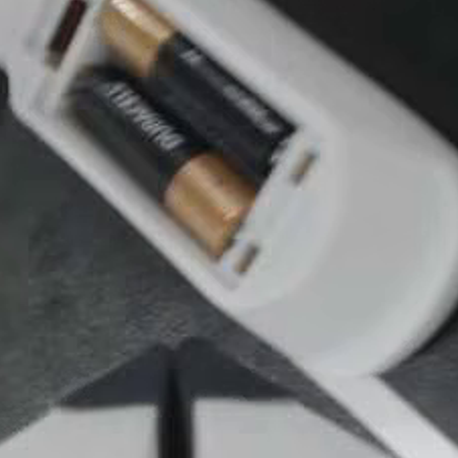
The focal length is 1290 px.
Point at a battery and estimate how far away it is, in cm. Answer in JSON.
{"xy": [179, 73], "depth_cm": 24.0}
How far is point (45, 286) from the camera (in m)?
0.298
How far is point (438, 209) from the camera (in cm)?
22.0
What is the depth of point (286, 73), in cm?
22.5
